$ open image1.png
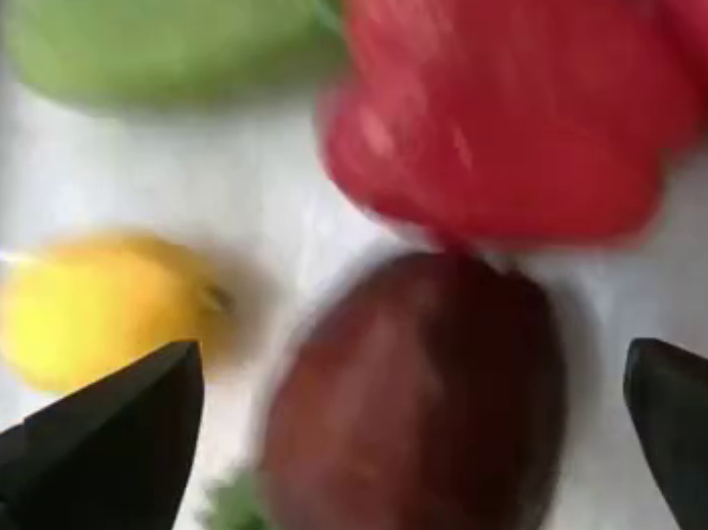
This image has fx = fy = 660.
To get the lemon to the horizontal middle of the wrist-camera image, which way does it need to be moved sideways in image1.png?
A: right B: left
A: right
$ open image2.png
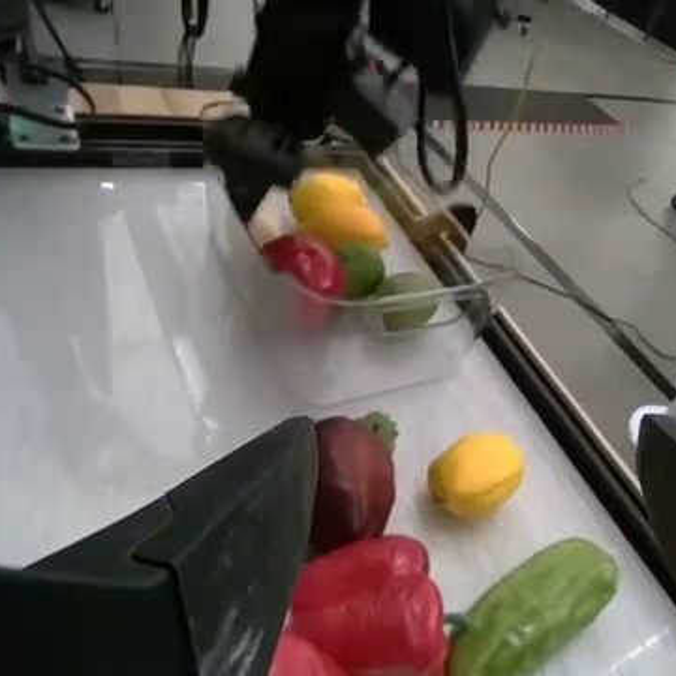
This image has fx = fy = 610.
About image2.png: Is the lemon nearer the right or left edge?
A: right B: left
A: right
